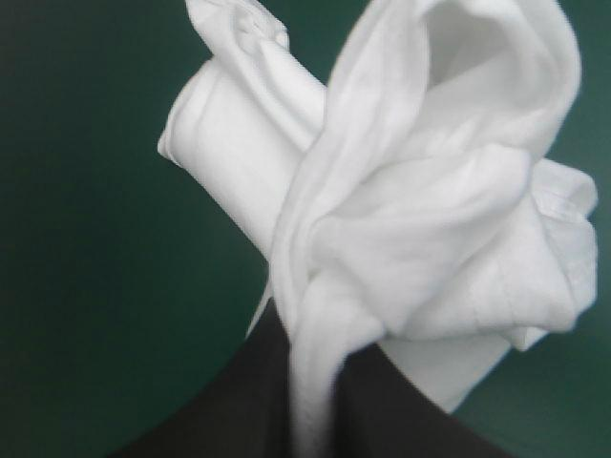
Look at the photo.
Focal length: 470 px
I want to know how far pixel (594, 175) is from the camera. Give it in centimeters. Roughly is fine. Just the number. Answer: 23
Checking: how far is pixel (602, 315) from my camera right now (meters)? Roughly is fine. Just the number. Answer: 0.21
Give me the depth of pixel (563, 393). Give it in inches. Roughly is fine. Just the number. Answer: 8
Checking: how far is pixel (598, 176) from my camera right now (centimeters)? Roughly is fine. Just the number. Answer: 22
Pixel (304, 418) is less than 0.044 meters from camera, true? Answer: No.
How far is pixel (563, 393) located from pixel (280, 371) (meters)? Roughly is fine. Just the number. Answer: 0.19
